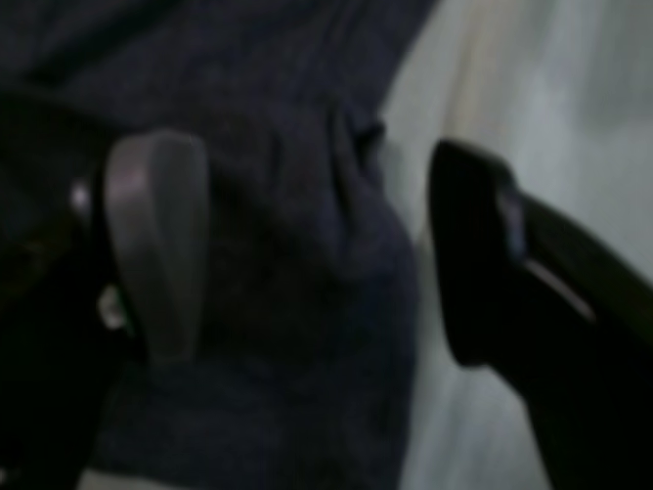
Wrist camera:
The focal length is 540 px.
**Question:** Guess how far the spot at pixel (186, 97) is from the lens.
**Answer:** It's roughly 19.3 centimeters from the lens.

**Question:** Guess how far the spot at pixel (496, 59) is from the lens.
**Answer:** It's roughly 18.2 centimeters from the lens.

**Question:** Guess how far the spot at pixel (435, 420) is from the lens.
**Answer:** It's roughly 18.8 centimeters from the lens.

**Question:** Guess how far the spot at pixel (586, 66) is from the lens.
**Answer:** It's roughly 17.9 centimeters from the lens.

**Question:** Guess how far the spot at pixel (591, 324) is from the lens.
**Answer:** It's roughly 6.8 centimeters from the lens.

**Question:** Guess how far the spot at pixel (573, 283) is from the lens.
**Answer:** It's roughly 7.2 centimeters from the lens.

